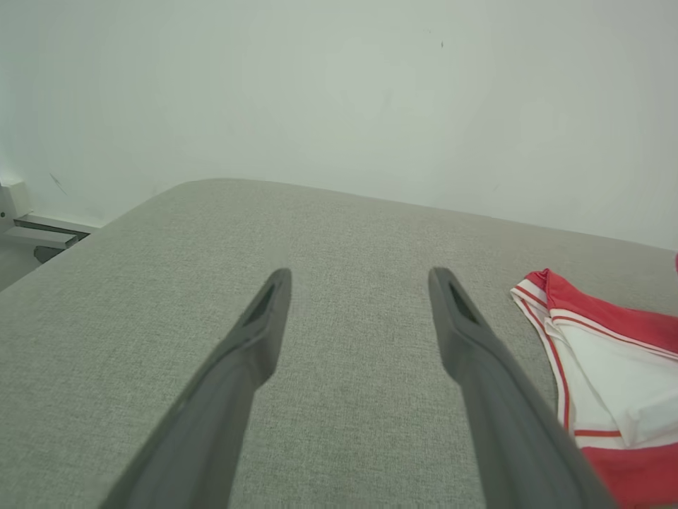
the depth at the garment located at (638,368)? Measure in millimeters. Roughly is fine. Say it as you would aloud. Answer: Two hundred forty-four millimetres
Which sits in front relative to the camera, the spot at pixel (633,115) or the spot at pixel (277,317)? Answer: The spot at pixel (277,317)
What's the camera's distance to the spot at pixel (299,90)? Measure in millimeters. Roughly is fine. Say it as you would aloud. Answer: Six hundred sixty-six millimetres
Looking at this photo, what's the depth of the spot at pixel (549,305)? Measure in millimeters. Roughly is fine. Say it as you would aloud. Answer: Two hundred ninety millimetres
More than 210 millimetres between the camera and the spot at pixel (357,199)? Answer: Yep
